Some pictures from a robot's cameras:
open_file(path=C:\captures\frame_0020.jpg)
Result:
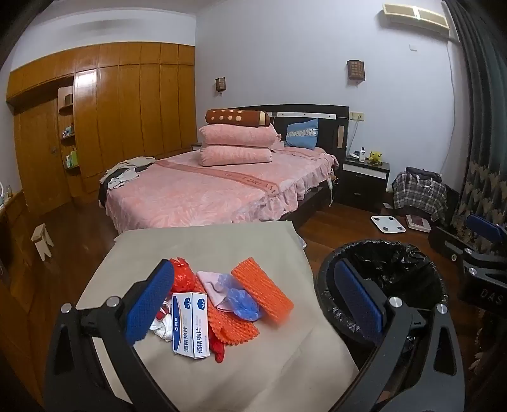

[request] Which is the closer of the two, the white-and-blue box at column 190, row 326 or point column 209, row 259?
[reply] The white-and-blue box at column 190, row 326.
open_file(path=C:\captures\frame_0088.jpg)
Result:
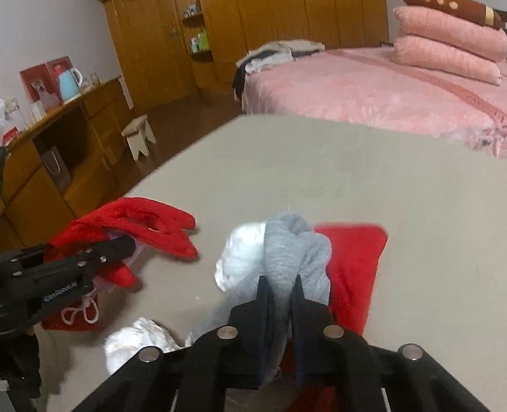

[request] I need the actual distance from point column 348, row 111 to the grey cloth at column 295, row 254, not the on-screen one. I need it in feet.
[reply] Around 1.8 ft.
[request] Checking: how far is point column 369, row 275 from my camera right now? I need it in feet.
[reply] Around 0.5 ft.
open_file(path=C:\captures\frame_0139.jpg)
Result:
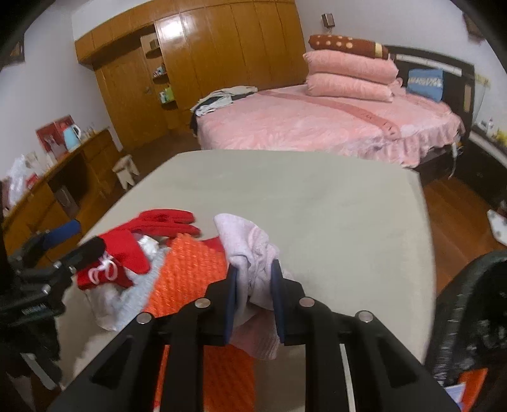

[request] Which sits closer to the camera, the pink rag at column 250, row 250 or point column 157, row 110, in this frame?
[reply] The pink rag at column 250, row 250.
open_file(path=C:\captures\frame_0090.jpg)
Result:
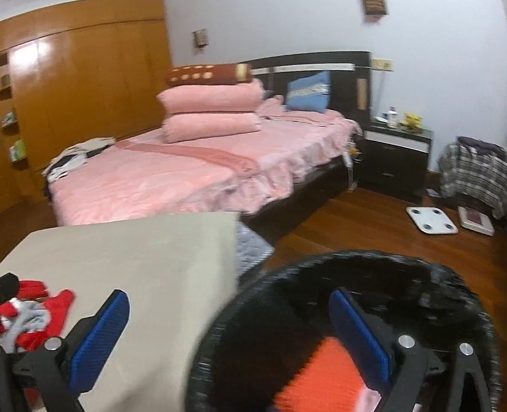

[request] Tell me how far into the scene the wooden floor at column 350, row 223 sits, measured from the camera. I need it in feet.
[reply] Around 4.4 ft.
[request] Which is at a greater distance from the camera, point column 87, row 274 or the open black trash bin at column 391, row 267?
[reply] Point column 87, row 274.
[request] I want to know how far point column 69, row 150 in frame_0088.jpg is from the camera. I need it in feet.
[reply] Around 4.8 ft.
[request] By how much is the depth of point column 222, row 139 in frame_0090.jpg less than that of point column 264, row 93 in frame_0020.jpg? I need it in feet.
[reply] 3.5 ft.
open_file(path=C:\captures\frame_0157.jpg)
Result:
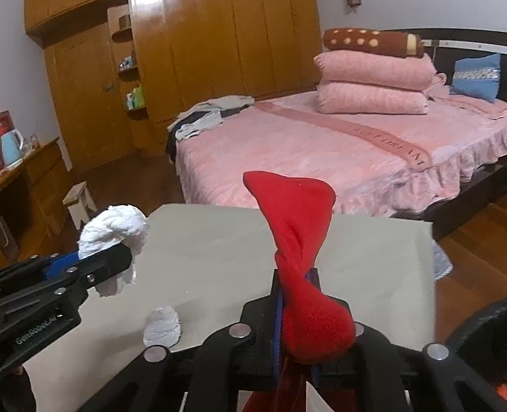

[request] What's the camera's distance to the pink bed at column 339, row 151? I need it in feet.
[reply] Around 2.9 ft.
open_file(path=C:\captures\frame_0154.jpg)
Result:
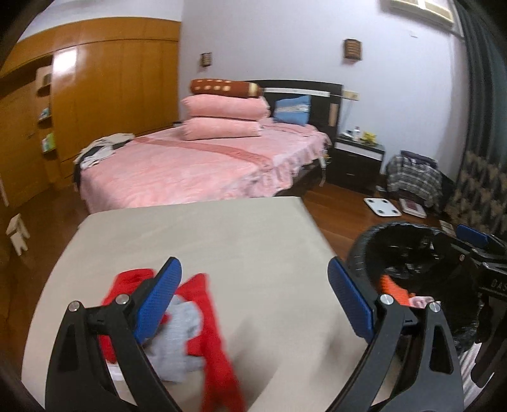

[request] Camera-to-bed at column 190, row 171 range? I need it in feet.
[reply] Around 2.6 ft.
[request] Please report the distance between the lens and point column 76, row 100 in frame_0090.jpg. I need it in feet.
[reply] Around 7.7 ft.
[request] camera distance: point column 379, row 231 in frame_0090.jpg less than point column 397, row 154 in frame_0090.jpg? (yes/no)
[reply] Yes.
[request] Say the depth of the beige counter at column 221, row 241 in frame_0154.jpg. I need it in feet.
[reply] Around 1.2 ft.
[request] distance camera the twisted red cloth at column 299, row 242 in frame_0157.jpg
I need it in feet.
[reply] Around 0.4 ft.
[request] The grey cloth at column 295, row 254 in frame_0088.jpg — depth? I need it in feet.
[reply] Around 0.4 ft.
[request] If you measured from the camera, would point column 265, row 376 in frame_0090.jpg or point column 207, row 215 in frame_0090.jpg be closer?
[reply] Point column 265, row 376 in frame_0090.jpg.
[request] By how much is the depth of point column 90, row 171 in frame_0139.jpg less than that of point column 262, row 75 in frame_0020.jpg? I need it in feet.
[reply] 3.5 ft.
